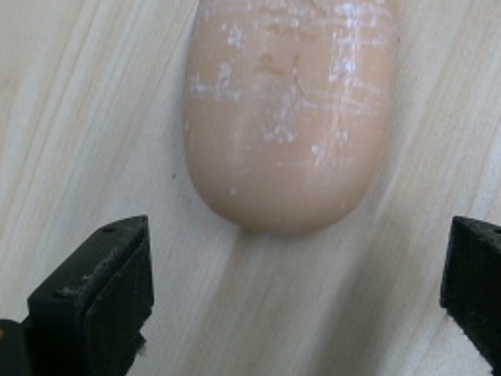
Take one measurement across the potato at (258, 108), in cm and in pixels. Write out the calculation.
Actual size ≈ 5.5 cm
Edge pixels: (184, 108), (388, 108)
Size in pixels = 388 - 184 = 204 px
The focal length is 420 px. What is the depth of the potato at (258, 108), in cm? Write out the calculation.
Distance = focal length · actual size / size in pixels = 420 · 5.5 / 204 = 11.3 cm
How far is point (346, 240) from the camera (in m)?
0.131
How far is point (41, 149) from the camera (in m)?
0.144
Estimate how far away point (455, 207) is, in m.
0.128
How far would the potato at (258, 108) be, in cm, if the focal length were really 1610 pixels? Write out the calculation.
Distance = focal length · actual size / size in pixels = 1610 · 5.5 / 204 = 43.4 cm
